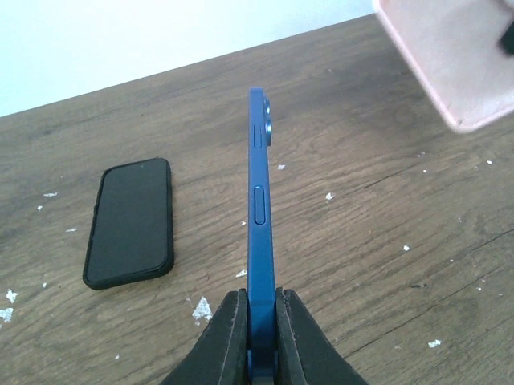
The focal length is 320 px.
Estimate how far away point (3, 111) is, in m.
0.486
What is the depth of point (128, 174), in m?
0.346
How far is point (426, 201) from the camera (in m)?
0.301
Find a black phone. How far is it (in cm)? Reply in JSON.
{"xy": [131, 236], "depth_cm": 28.7}
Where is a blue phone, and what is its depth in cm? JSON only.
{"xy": [263, 356], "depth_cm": 7.9}
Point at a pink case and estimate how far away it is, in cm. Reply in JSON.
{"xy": [446, 39], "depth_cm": 28.5}
